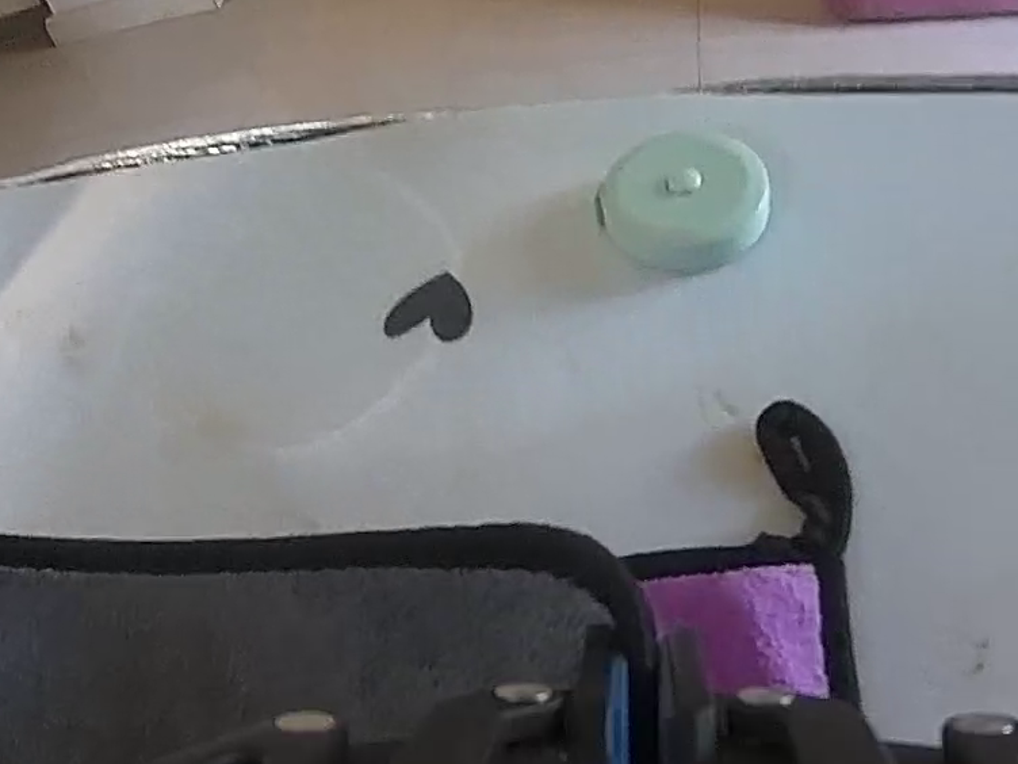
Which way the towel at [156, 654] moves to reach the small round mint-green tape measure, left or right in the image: right.
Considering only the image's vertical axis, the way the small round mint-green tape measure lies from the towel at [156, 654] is up.
